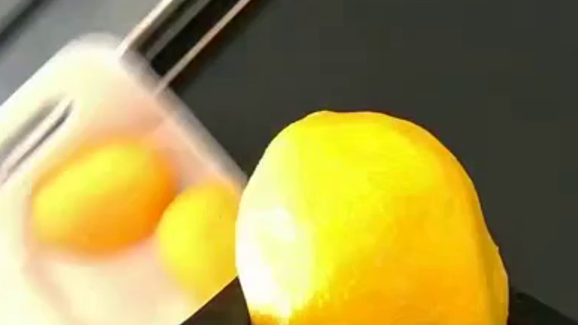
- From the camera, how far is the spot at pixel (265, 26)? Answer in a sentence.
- Looking through the camera, the spot at pixel (265, 26) is about 309 mm away.
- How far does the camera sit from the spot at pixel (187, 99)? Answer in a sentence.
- In this image, the depth of the spot at pixel (187, 99) is roughly 312 mm.
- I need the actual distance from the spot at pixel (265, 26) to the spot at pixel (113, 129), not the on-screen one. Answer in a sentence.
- A straight line from the spot at pixel (265, 26) to the spot at pixel (113, 129) would be 114 mm long.
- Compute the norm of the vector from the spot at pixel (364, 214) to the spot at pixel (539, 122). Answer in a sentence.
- The distance separating the spot at pixel (364, 214) and the spot at pixel (539, 122) is roughly 220 mm.
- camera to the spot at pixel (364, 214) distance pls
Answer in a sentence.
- The spot at pixel (364, 214) has a depth from the camera of 69 mm.
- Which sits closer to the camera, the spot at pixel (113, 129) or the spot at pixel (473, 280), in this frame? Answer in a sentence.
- Between the spot at pixel (113, 129) and the spot at pixel (473, 280), the one more in the foreground is the spot at pixel (473, 280).
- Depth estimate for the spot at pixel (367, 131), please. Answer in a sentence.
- Relative to the camera, the spot at pixel (367, 131) sits at a depth of 79 mm.
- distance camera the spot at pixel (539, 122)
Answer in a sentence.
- Along the camera's viewing axis, the spot at pixel (539, 122) is 250 mm out.
